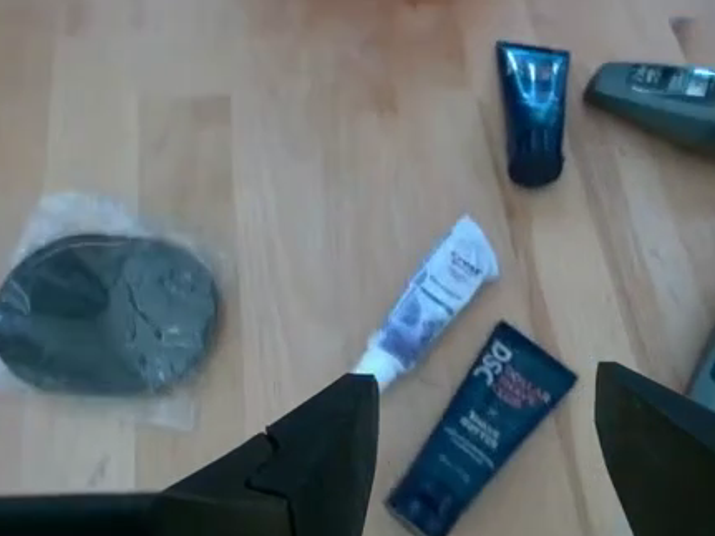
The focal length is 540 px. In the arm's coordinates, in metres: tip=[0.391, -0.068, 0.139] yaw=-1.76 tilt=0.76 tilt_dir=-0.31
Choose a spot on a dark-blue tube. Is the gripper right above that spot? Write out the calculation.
Dark-blue tube: pixel (516, 384)
Where the gripper would land: (427, 451)
Gap right in the picture ~ 0.042 m
Gap up in the picture ~ 0.031 m
Picture right, in the arm's axes = (cos(yaw), sin(yaw)) = (cos(-1.76), sin(-1.76)) = (-0.188, -0.982)
Picture up, in the arm's axes = (-sin(yaw), cos(yaw)) = (0.982, -0.188)
Move = gap right * picture right + gap up * picture up = 0.042 * (-0.188, -0.982) + 0.031 * (0.982, -0.188) = (0.023, -0.047) m
New position = tip + move = (0.391, -0.068) + (0.023, -0.047) = (0.414, -0.115) m
Length of the move = sqrt(0.023**2 + (-0.047)**2) = 0.052 m
Lined up (within 0.02 m)? 0.052 >= 0.02, so no
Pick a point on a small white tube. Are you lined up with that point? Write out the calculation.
Small white tube: pixel (460, 266)
Where the gripper would land: (427, 451)
Gap right in the picture ~ 0.015 m
Gap up in the picture ~ 0.085 m
Picture right, in the arm's axes = (cos(yaw), sin(yaw)) = (cos(-1.76), sin(-1.76)) = (-0.188, -0.982)
Picture up, in the arm's axes = (-sin(yaw), cos(yaw)) = (0.982, -0.188)
Move = gap right * picture right + gap up * picture up = 0.015 * (-0.188, -0.982) + 0.085 * (0.982, -0.188) = (0.081, -0.031) m
New position = tip + move = (0.391, -0.068) + (0.081, -0.031) = (0.472, -0.099) m
Length of the move = sqrt(0.081**2 + (-0.031)**2) = 0.087 m
Lined up (within 0.02 m)? 0.087 >= 0.02, so no
